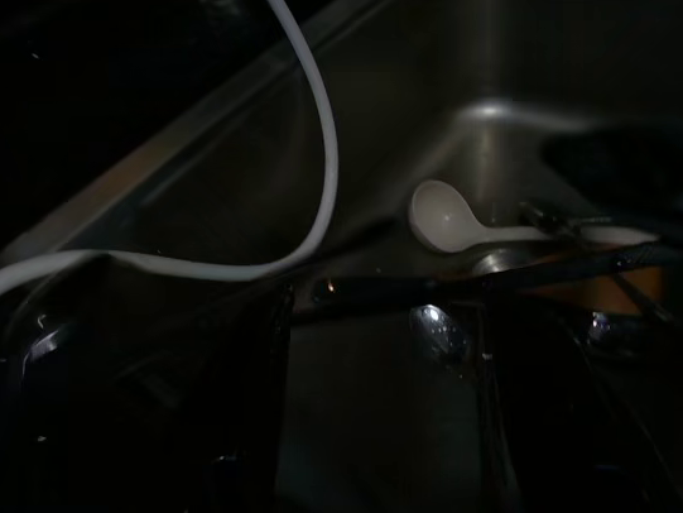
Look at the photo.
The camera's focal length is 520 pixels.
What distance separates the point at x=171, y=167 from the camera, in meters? approximately 0.328 meters
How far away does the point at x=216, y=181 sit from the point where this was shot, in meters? approximately 0.359 meters
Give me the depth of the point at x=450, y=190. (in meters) approximately 0.509 meters
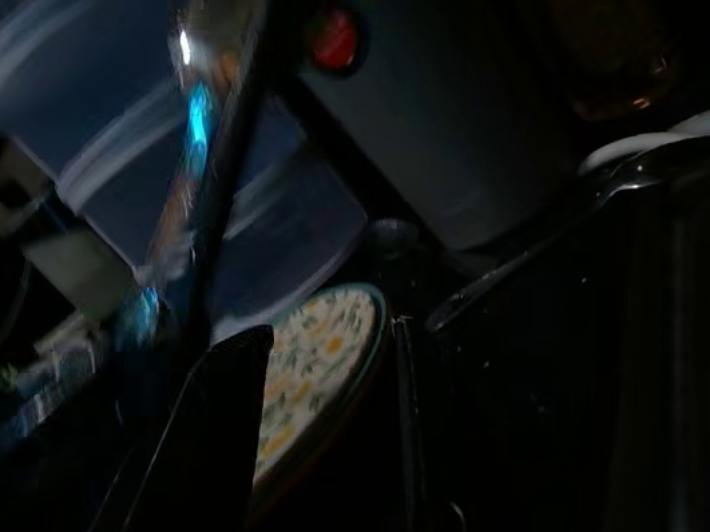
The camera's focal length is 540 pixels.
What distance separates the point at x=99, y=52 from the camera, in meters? approximately 0.417 meters
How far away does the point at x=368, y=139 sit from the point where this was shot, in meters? approximately 0.343 meters
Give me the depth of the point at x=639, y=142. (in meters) approximately 0.313 meters
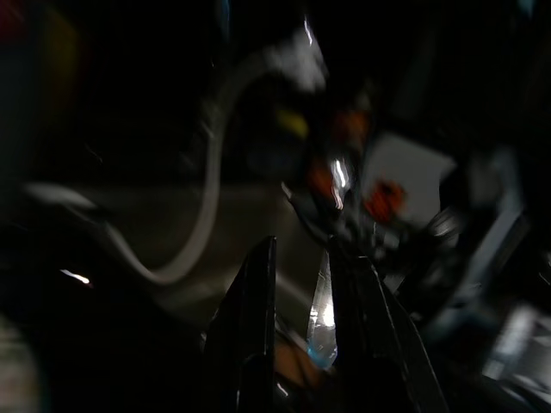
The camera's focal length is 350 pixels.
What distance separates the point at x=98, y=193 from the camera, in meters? approximately 0.422 meters
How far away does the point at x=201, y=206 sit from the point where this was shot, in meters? approximately 0.565 meters
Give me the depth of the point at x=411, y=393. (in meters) approximately 0.061 meters
